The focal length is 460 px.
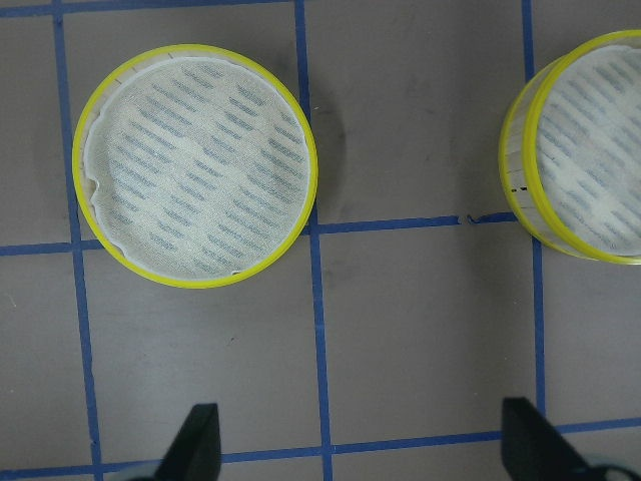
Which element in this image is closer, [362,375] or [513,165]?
[513,165]

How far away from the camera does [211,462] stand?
135mm

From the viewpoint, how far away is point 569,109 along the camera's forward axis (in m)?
0.465

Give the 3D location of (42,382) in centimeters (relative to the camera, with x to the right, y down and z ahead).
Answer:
(-29.8, 15.2, 48.4)

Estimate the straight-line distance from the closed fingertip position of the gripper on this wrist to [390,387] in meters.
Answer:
0.360

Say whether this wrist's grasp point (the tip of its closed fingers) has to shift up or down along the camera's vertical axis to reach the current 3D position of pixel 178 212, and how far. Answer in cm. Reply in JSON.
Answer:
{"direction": "up", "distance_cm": 8.4}

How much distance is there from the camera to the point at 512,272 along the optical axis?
19.61 inches

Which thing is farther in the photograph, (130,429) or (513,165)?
(130,429)

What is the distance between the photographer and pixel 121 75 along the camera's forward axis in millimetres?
411

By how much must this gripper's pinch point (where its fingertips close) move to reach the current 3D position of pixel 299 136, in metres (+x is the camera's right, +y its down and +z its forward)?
(-0.037, -0.158, 0.289)

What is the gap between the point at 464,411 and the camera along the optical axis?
1.657 feet

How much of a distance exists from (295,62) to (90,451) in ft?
1.519

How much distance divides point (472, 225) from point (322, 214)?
16.1 cm

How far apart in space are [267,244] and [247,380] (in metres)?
0.152

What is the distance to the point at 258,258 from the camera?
1.493 feet

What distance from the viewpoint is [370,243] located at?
48.9cm

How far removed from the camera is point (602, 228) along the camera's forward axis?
1.553 ft

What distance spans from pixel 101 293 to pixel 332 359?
25.1 centimetres

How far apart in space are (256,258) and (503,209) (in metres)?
0.265

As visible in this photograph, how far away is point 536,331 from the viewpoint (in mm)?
503

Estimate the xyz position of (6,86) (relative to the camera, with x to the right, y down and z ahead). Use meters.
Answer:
(-0.322, -0.152, 0.463)

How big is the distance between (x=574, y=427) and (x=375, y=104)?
1.367 feet

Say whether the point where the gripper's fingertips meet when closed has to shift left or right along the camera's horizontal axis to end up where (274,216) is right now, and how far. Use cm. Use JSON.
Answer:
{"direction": "left", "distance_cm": 6.2}

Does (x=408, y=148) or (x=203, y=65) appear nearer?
(x=203, y=65)

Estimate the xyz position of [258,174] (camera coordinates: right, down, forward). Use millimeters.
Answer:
(-66, -61, 453)
